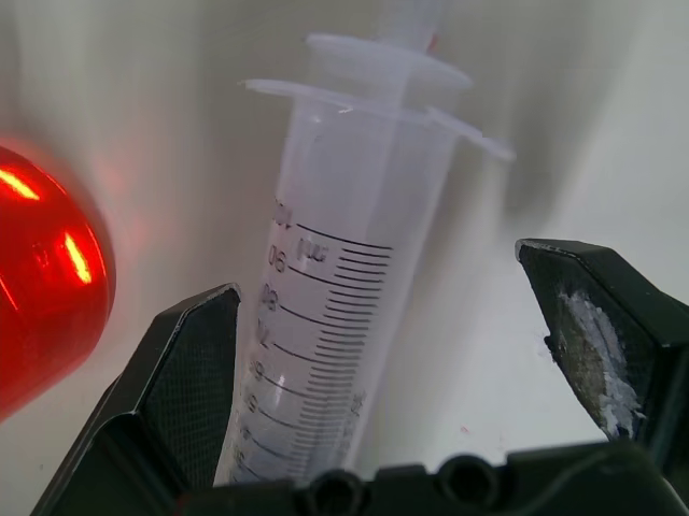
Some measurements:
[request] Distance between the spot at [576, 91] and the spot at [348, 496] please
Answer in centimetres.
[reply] approximately 10.2 centimeters
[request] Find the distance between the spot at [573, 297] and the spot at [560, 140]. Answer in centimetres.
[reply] approximately 4.8 centimeters
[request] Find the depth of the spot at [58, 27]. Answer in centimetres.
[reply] approximately 11.9 centimeters
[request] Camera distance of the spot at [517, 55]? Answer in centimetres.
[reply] approximately 10.0 centimeters
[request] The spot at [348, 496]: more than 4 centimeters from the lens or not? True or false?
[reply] true
